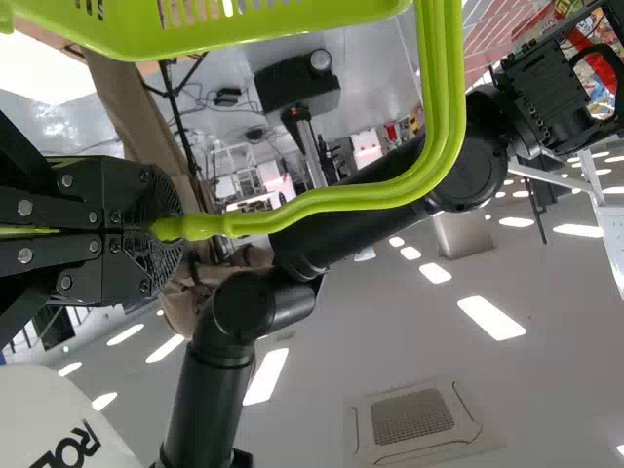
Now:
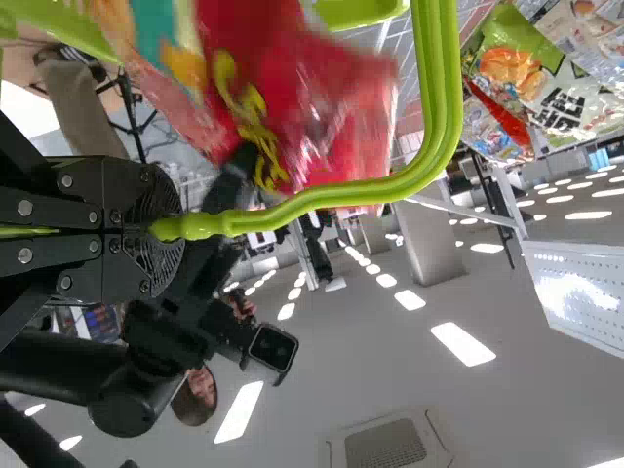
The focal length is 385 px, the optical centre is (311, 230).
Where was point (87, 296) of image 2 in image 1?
on the gripper
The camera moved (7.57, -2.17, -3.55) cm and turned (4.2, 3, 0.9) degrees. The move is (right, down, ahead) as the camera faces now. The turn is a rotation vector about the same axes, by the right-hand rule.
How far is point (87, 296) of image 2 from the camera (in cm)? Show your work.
Match in image 1: it moves with the camera, so can't triangulate
Depth ≈ 13.8 cm
